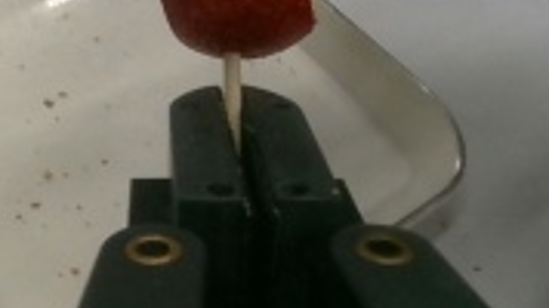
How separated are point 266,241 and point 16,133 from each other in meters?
0.121

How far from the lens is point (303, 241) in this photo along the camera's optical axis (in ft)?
0.259

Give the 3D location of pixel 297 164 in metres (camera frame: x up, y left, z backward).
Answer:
(-0.001, -0.003, -0.086)

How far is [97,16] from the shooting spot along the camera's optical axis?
0.713 ft

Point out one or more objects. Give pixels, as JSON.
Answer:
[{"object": "thin wooden skewer", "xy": [232, 78]}]

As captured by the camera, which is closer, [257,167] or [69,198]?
[257,167]

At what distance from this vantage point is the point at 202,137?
0.302 feet

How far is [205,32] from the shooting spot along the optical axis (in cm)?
9.2

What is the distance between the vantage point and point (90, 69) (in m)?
0.202

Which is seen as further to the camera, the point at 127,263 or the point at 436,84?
the point at 436,84

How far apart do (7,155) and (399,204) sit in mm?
113

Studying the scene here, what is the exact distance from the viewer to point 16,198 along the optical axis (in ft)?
0.546

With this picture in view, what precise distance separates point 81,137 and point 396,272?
0.436ft

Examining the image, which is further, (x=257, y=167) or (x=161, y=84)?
(x=161, y=84)

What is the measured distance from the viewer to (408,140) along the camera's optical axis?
0.220 metres

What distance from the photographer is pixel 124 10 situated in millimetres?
224

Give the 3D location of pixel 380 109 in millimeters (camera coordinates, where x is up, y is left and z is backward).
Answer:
(15, -33, -225)

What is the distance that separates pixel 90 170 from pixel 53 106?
0.083 ft
